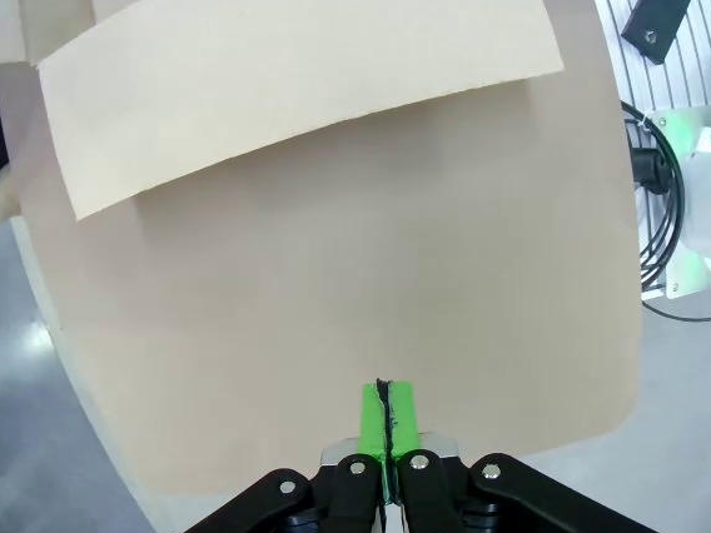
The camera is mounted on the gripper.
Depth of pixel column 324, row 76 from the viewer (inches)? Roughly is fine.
9
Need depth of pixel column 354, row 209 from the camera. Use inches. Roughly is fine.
14
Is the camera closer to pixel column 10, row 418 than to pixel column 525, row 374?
no
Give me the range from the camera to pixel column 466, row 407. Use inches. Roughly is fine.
16
